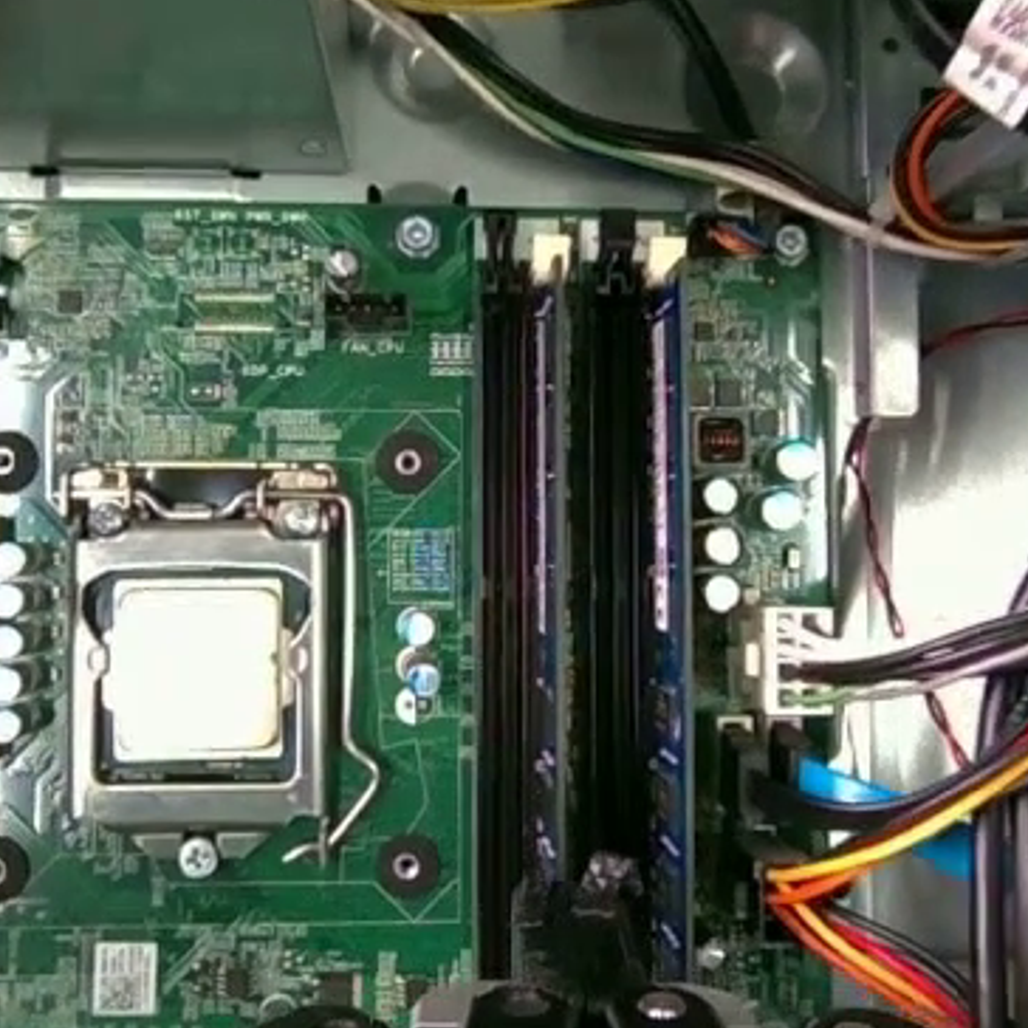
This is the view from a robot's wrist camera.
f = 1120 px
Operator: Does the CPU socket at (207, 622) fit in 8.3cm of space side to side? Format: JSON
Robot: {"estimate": true}
